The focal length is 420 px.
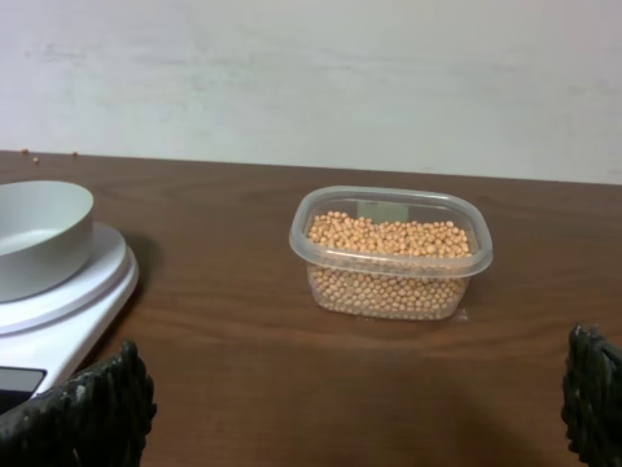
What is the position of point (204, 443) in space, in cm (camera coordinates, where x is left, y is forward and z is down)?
(6.4, 26.1, 12.7)

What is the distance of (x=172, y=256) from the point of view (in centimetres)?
42.9

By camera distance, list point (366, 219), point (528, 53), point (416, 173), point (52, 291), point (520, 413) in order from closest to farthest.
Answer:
point (520, 413) → point (52, 291) → point (366, 219) → point (528, 53) → point (416, 173)

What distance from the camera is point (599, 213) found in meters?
0.501

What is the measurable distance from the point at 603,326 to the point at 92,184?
0.594m

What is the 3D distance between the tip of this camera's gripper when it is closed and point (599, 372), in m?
0.051

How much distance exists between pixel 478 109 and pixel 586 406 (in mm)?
544

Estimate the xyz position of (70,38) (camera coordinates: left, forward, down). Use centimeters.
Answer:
(31.0, 56.9, -25.3)

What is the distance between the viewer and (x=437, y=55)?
52.2 cm

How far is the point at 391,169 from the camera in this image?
60.9 cm

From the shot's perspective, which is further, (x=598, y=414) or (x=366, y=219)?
(x=366, y=219)

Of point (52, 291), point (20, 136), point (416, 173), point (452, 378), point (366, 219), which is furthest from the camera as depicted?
point (20, 136)

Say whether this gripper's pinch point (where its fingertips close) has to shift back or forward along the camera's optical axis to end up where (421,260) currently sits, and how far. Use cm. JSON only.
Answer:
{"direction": "forward", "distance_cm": 19.8}

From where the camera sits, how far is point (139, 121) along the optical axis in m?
0.616

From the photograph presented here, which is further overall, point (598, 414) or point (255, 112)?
point (255, 112)

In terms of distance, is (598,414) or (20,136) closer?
(598,414)

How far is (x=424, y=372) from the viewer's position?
29.9cm

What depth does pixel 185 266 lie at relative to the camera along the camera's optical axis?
41.4cm

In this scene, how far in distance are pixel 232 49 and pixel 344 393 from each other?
0.454 metres

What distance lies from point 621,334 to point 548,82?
0.346 meters

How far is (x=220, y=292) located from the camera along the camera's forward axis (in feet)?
1.249

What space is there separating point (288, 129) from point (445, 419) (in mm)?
441

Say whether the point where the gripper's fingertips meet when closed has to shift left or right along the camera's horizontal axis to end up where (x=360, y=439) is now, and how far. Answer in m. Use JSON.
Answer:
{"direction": "right", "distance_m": 0.023}

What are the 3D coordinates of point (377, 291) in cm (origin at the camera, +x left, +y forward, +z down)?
(-5.2, 32.2, 4.4)

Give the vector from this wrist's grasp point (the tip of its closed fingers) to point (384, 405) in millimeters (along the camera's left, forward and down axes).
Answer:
(-41, 183, 80)

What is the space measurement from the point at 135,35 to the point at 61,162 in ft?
0.698

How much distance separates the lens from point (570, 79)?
1.690 feet
